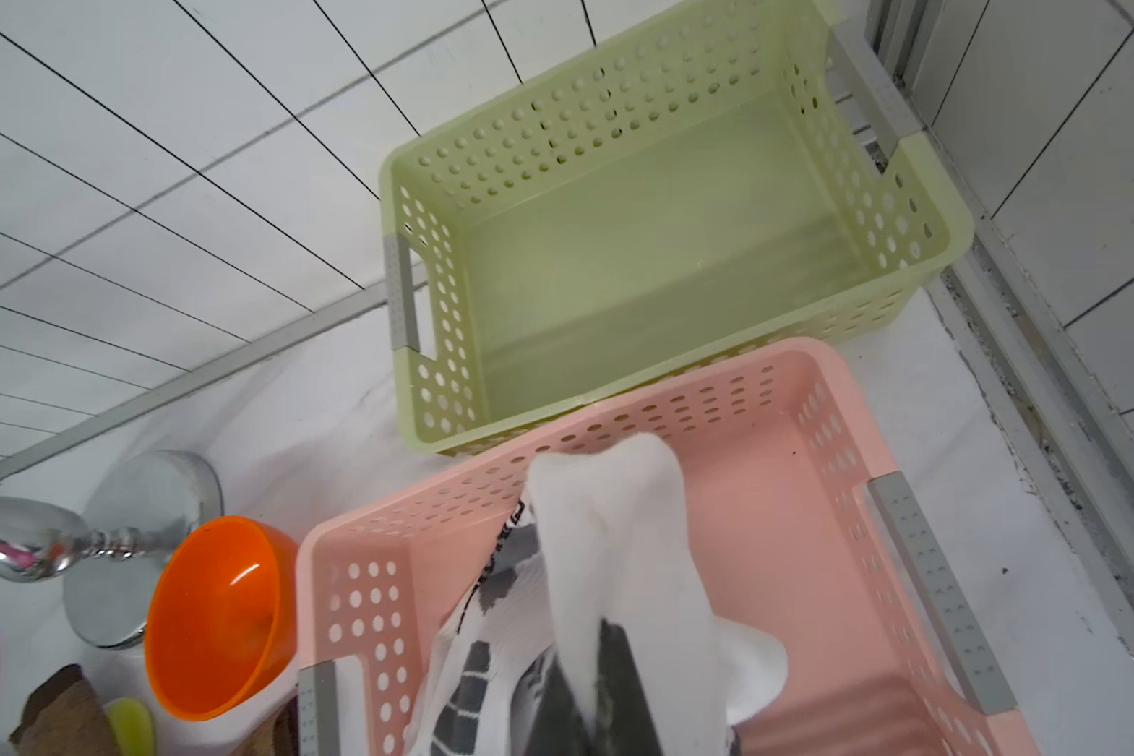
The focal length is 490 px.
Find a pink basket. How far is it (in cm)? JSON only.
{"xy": [867, 738], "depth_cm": 23.6}
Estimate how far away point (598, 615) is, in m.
0.083
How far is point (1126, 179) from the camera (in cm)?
23.2
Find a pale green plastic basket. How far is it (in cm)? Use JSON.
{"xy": [650, 217], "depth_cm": 35.7}
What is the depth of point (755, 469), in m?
0.287
